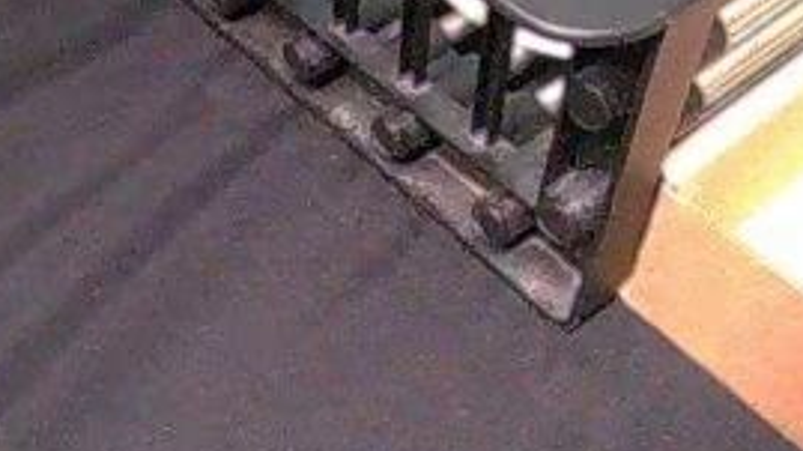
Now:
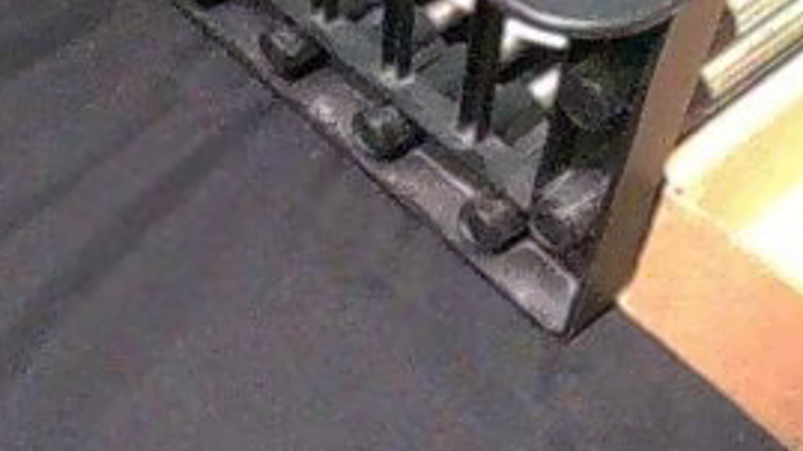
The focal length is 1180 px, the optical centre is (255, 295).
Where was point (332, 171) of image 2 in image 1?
[352, 173]
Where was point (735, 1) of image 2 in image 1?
[726, 14]
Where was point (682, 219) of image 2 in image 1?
[678, 215]
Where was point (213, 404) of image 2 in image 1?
[241, 388]
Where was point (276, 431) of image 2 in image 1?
[299, 412]
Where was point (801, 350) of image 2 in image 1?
[788, 337]
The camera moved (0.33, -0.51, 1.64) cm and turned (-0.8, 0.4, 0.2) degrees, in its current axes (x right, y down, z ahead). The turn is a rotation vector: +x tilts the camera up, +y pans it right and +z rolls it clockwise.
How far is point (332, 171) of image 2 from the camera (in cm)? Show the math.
Same point in image 1: (352, 173)
Lens distortion: small
With the camera's turn undone = (352, 173) rotated by (0.8, -0.4, -0.2) degrees = (343, 156)
Disparity in y = 156 − 171 = -15 px
Pixels from centre = 156 − 295 = -139 px
Depth = (focal length × move down − pixels from centre × move ahead) ÷ disparity = (1180 × (-0.51) − (-139) × 1.64) ÷ (-15) = (-601.8 − (-227.96)) ÷ (-15) = -373.84 ÷ (-15) = 24.9 cm
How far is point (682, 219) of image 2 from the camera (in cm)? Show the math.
Same point in image 1: (678, 215)
Lens distortion: small
With the camera's turn undone = (678, 215) rotated by (0.8, -0.4, -0.2) degrees = (669, 197)
Disparity in y = 197 − 219 = -22 px
Pixels from centre = 197 − 295 = -98 px
Depth = (focal length × move down − pixels from centre × move ahead) ÷ disparity = (1180 × (-0.51) − (-98) × 1.64) ÷ (-22) = (-601.8 − (-160.72)) ÷ (-22) = -441.08 ÷ (-22) = 20.0 cm
